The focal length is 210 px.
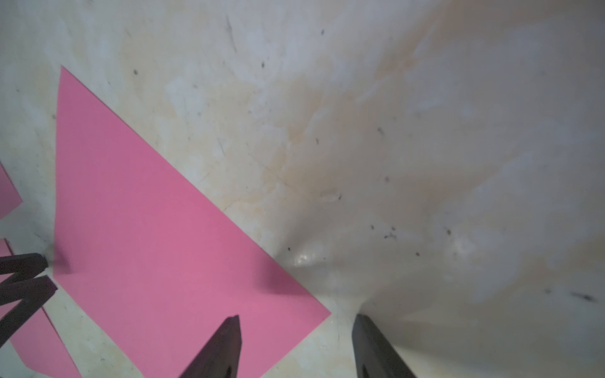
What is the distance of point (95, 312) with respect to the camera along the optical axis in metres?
0.187

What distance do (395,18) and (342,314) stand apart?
0.104m

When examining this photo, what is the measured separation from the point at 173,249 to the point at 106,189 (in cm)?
5.8

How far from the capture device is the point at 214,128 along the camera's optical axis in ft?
0.307

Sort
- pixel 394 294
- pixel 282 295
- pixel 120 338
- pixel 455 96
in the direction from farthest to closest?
pixel 120 338, pixel 282 295, pixel 394 294, pixel 455 96

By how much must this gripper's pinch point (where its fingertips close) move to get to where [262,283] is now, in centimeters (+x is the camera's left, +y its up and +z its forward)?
(1.9, 1.0, 1.3)

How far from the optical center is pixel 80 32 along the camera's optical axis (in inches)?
4.12

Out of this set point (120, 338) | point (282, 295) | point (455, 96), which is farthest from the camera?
point (120, 338)

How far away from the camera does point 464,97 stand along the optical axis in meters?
0.061

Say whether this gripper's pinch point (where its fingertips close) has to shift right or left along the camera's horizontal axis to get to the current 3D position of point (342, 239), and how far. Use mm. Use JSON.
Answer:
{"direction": "right", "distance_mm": 18}

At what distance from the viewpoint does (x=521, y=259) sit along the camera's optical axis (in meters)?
0.067

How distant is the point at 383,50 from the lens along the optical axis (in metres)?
0.065

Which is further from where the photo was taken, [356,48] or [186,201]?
[186,201]

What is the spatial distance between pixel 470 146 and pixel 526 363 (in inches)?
2.98

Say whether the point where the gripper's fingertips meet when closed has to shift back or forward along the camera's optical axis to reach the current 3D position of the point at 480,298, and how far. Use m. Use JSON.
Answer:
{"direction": "back", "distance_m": 0.021}

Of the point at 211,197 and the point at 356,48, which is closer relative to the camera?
the point at 356,48

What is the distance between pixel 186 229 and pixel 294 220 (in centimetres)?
6.6

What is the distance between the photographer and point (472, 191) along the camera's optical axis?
6.7 centimetres

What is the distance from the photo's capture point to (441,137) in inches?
2.59

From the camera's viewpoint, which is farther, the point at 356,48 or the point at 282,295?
the point at 282,295

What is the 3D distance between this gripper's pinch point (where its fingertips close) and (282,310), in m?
0.016

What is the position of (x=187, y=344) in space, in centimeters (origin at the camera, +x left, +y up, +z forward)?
(7.8, -9.5, 14.9)

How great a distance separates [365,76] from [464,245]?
0.062 meters

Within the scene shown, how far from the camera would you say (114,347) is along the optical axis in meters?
0.193

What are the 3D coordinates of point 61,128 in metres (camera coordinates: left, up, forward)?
(0.146, 0.041, 0.131)

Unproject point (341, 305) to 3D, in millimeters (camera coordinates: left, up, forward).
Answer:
(-19, -45, 95)
